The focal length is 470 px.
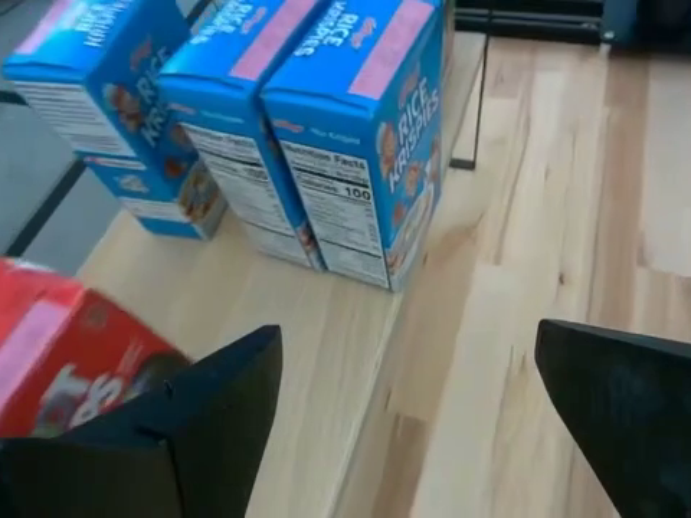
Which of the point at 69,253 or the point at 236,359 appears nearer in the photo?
the point at 236,359

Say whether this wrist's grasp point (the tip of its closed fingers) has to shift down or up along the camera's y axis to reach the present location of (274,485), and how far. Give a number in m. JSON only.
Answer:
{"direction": "down", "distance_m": 0.082}

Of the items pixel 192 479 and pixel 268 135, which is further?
pixel 268 135

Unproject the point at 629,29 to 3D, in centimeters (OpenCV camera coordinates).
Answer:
(32.3, -26.1, 51.3)

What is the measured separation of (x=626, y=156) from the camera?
1.490 feet

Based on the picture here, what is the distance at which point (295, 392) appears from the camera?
23.2cm

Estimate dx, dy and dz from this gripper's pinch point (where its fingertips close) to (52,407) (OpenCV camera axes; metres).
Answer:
(-0.094, 0.020, 0.019)

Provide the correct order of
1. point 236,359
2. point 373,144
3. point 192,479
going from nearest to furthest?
point 192,479
point 236,359
point 373,144

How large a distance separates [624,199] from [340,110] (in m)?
0.38

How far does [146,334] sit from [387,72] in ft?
0.39

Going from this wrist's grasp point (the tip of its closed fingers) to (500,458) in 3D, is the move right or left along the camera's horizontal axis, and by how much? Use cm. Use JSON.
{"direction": "right", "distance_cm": 9.8}

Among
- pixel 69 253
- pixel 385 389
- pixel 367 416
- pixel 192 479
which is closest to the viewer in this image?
pixel 192 479

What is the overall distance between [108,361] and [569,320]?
35.0cm

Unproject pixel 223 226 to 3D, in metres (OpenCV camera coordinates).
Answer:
(-0.075, -0.020, 0.292)

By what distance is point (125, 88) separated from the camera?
207 millimetres

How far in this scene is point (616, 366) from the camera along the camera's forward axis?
76 mm

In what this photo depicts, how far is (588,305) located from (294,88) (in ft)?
1.08

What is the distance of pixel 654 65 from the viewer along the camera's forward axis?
0.51 meters

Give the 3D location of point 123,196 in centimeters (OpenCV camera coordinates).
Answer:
(-12.2, -3.4, 26.1)

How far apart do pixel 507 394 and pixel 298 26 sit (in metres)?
0.30

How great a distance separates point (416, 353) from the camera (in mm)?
385

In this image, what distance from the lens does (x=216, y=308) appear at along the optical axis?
26.3 cm

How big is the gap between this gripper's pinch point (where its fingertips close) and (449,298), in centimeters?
30.9

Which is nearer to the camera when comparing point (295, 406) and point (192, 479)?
point (192, 479)

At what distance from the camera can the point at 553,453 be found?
1.077 feet

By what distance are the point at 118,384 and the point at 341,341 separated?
116mm

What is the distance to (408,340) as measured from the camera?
0.39 m
